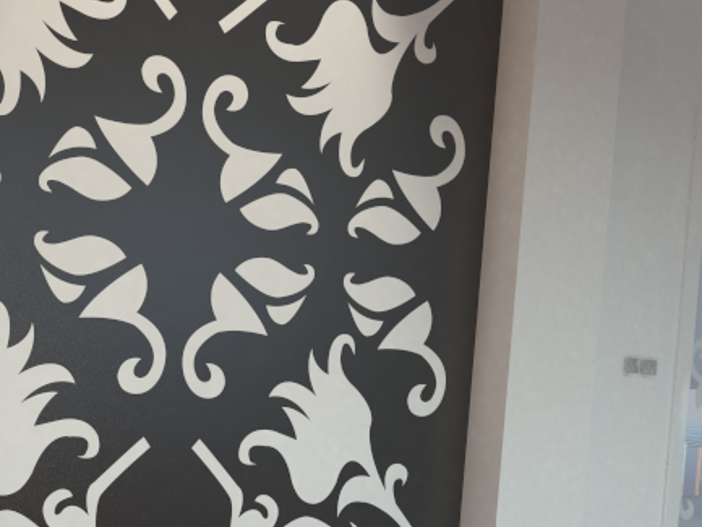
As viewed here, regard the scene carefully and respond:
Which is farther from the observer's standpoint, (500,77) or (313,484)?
(500,77)

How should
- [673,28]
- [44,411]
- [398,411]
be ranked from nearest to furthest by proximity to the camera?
[44,411], [398,411], [673,28]

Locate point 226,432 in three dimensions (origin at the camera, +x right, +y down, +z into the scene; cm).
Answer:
(-40, 55, 463)

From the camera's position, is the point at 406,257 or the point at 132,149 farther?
the point at 406,257

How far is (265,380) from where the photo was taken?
4.71 m

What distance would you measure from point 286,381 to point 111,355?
2.09 feet

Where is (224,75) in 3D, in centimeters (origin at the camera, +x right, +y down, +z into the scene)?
(-41, -60, 466)

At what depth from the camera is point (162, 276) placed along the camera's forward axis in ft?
14.8

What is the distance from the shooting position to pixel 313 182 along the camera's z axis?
4839mm

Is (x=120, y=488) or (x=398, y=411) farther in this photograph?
(x=398, y=411)

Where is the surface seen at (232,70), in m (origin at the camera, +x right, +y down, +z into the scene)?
(-0.38, -0.61, 4.68)

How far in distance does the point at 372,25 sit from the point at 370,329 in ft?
3.38

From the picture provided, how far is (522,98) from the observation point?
16.9 ft

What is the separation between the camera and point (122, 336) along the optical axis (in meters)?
4.43

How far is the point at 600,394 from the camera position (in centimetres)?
552

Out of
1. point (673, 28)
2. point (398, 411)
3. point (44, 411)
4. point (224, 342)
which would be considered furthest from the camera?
point (673, 28)

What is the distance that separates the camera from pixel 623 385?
18.3ft

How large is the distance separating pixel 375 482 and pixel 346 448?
17 cm

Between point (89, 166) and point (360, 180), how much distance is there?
0.99m

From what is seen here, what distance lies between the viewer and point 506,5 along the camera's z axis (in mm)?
5284

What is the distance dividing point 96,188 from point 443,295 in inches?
53.5

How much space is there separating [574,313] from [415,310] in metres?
0.59

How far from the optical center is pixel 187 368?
4.56m
